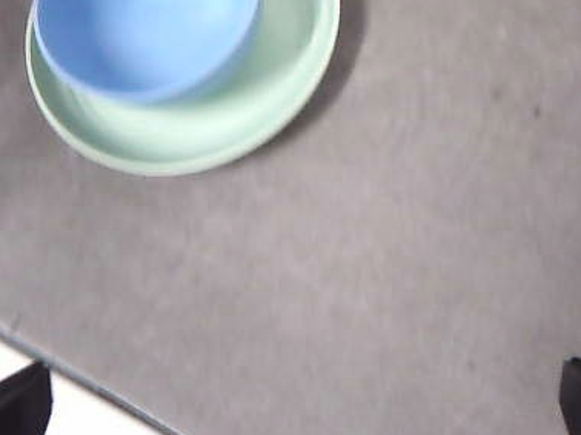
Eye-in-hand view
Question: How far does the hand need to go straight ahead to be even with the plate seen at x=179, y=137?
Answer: 307mm.

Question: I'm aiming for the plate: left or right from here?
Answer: Left.

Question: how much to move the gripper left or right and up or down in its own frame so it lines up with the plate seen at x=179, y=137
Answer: Left 78mm / down 36mm.

